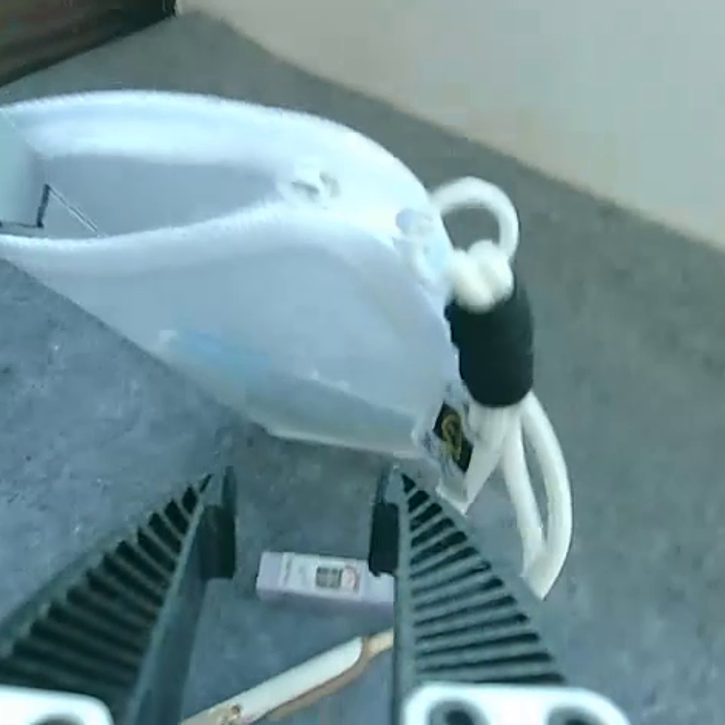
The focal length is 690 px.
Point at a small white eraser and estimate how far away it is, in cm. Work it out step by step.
Pixel: (326, 582)
Endpoints: (323, 607), (328, 557)
Span in the image = sqrt((328 - 323)^2 + (607 - 557)^2) = 50 px
Real span ≈ 1.9 cm
Distance from the camera = focal length * real span / span in the image = 690 * 1.9 / 50 = 26.2 cm
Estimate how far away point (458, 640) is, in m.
0.085
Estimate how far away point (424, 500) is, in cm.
11.8
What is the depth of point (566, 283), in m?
0.404
